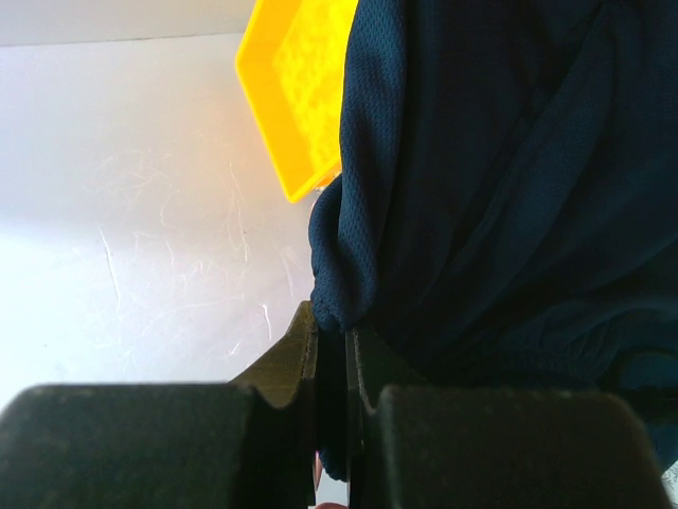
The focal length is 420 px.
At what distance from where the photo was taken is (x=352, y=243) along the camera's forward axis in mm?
125

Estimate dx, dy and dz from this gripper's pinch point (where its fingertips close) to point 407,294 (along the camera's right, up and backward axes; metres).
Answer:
(0.027, 0.006, -0.009)

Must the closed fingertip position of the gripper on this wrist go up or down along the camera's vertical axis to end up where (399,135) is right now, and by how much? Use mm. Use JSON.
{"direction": "up", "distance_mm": 58}

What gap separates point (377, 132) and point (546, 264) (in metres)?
0.125

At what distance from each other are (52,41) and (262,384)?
2.312 feet

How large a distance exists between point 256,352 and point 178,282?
0.525ft

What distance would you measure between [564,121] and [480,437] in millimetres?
192

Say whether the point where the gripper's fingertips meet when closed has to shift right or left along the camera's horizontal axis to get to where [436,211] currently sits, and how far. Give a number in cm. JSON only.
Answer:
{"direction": "right", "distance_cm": 3.9}

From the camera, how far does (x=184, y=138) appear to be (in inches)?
25.36

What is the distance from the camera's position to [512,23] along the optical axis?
0.169 meters

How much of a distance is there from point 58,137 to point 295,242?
1.206 feet

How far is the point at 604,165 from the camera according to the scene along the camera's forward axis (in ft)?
0.658

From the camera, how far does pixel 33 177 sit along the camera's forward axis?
54.3cm

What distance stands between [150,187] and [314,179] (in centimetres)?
24.4

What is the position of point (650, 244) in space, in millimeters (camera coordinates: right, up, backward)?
(158, 8, -209)

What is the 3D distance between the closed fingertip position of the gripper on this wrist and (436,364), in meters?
0.072

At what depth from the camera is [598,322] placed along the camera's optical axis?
0.214 meters

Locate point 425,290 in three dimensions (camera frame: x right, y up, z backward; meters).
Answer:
(0.033, -0.012, -0.162)

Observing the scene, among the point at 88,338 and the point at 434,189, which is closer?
the point at 434,189

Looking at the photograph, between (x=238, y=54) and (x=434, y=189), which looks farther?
(x=238, y=54)

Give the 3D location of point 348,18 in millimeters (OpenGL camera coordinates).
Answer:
(10, 289, -496)

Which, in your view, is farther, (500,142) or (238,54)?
(238,54)

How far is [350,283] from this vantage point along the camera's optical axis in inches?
4.90

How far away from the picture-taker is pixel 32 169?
21.40 inches

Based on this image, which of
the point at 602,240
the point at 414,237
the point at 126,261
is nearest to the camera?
the point at 414,237

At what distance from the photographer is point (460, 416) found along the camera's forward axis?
1.27 inches

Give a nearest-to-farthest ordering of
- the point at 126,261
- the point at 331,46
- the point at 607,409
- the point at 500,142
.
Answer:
1. the point at 607,409
2. the point at 500,142
3. the point at 331,46
4. the point at 126,261
